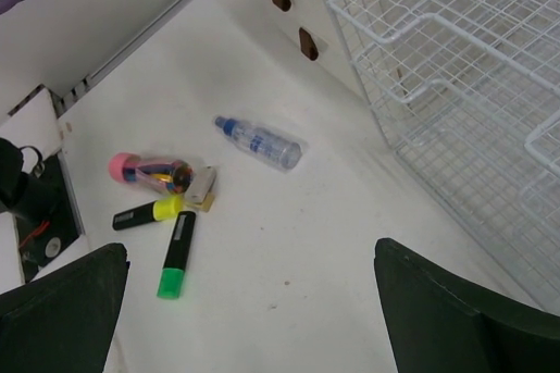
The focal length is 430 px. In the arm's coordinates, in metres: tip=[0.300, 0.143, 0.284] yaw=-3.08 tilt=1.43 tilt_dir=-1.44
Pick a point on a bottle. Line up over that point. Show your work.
Bottle: at (254, 139)
Where the gripper would land: (390, 366)
Offset right in the picture ~ -0.116 m
Offset up in the picture ~ 0.259 m
Picture right, in the arm's axes = (cos(yaw), sin(yaw)) = (cos(-3.08), sin(-3.08)) = (-0.998, -0.062)
Picture up, in the arm's axes = (-sin(yaw), cos(yaw)) = (0.062, -0.998)
Move = offset right * picture right + offset up * picture up = -0.116 * (-0.998, -0.062) + 0.259 * (0.062, -0.998) = (0.132, -0.251) m
New position = tip + move = (0.300, 0.143) + (0.132, -0.251) = (0.432, -0.108) m
Length of the move = sqrt(0.132**2 + (-0.251)**2) = 0.284 m
Lined up before moving (within 0.02 m)? 0.284 >= 0.02, so no
